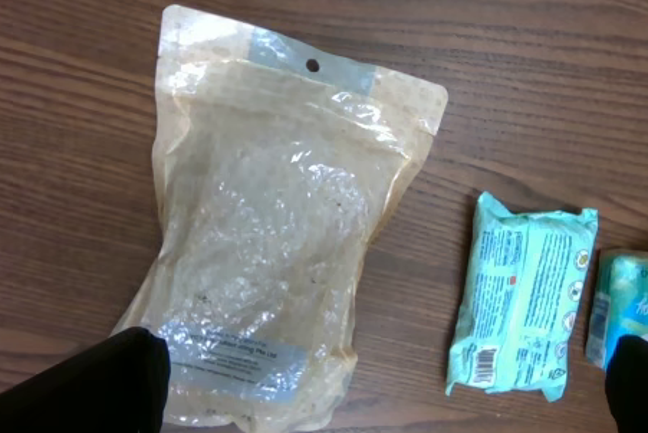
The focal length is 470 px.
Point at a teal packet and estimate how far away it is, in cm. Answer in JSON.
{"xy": [532, 246], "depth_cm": 27.5}
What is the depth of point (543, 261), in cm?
27.8
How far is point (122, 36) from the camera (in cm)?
26.3
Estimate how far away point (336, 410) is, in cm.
29.7
